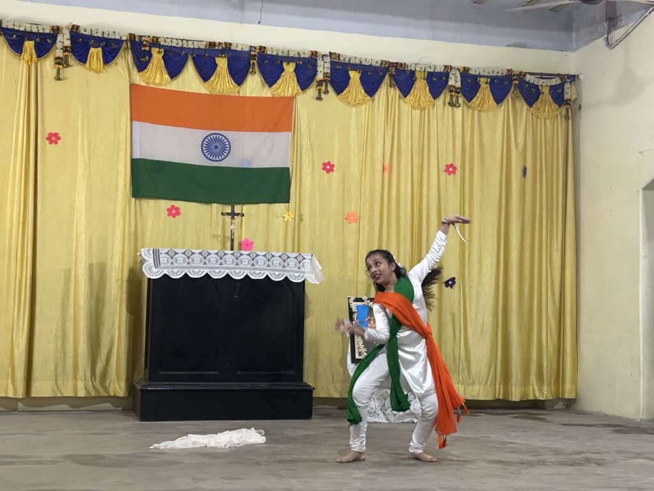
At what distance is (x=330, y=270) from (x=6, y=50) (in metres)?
3.36

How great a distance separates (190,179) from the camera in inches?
277

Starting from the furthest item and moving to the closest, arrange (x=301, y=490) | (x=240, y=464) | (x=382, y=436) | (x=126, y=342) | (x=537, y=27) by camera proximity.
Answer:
(x=537, y=27) > (x=126, y=342) > (x=382, y=436) > (x=240, y=464) > (x=301, y=490)

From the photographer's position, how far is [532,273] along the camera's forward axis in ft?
25.2

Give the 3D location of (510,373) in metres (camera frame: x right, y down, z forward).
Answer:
(1.73, 1.20, 7.50)

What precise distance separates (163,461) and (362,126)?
4.03m

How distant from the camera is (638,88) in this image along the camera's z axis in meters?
7.02

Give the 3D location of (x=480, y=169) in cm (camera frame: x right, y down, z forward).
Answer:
(147, -73, 764)

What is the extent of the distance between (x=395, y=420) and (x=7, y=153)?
3906 mm

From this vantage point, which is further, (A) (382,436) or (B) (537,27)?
(B) (537,27)

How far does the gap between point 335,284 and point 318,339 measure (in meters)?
0.53

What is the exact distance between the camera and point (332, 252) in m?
7.27

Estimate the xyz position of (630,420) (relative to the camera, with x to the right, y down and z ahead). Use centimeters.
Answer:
(256, 148, 673)

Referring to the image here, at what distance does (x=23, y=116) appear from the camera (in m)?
6.69

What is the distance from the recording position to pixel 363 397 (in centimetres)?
447

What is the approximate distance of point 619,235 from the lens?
7.20 m

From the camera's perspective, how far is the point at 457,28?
7848 mm

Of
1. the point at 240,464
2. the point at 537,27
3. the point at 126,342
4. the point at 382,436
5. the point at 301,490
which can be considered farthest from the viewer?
the point at 537,27

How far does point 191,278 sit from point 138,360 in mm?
1065

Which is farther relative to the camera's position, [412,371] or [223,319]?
[223,319]

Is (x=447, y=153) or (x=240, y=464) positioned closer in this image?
(x=240, y=464)

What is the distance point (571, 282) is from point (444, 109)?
6.80 ft

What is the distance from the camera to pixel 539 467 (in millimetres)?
4422
